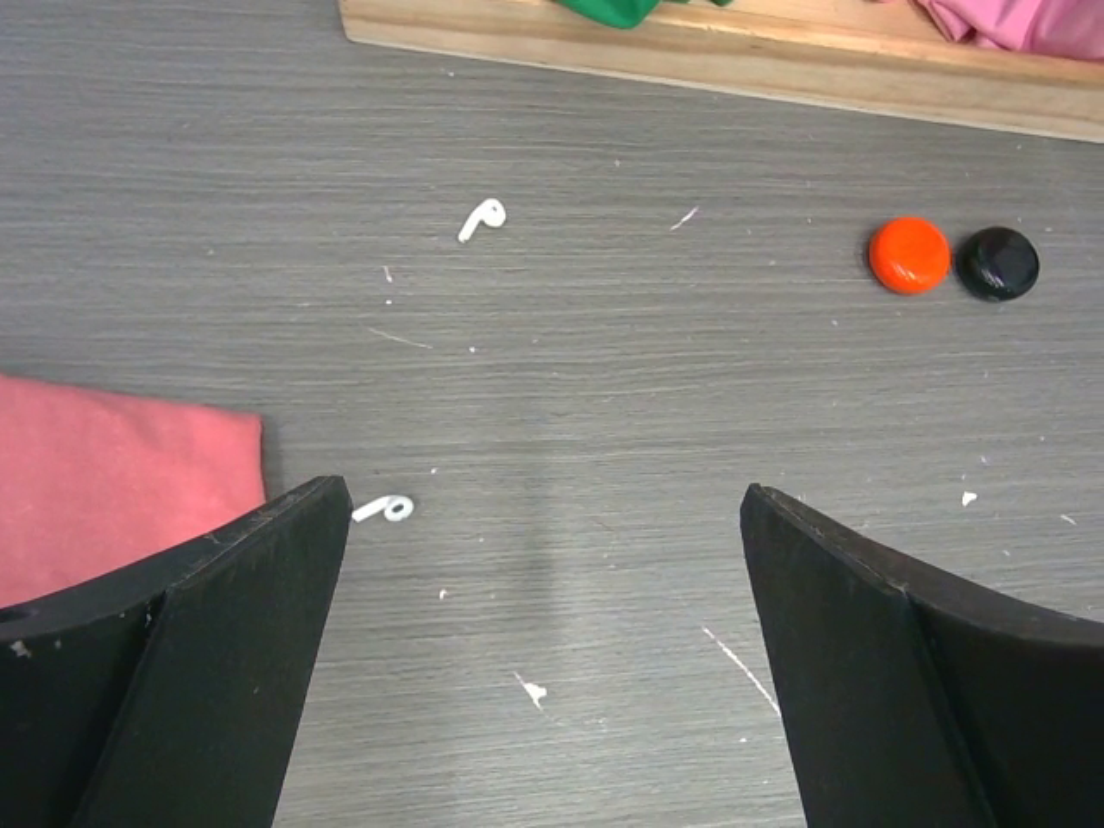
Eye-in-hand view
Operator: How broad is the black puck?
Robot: 2.0 inches
